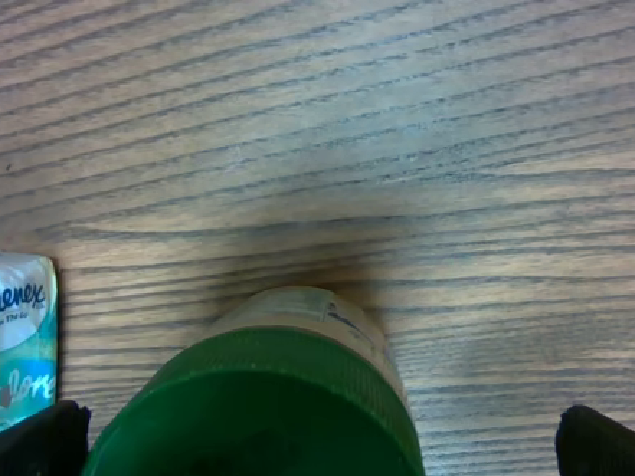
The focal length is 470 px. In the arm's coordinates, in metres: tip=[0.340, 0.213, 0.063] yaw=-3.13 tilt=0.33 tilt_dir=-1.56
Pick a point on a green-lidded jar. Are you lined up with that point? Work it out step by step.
Green-lidded jar: at (255, 430)
Where the gripper would land: (333, 427)
Gap right in the image ≈ -0.012 m
Gap up in the image ≈ 0.010 m
Image right, in the arm's axes = (cos(yaw), sin(yaw)) = (cos(-3.13), sin(-3.13)) = (-1.000, -0.012)
Image up, in the arm's axes = (-sin(yaw), cos(yaw)) = (0.012, -1.000)
Move = gap right · image right + gap up · image up = -0.012 · (-1.000, -0.012) + 0.010 · (0.012, -1.000) = (0.012, -0.010) m
Target = tip + move = (0.340, 0.213) + (0.012, -0.010) = (0.352, 0.203) m
Distance to move = √(0.012² + (-0.010)²) = 0.016 m
Lined up (within 0.02 m)? 0.016 < 0.02, so yes
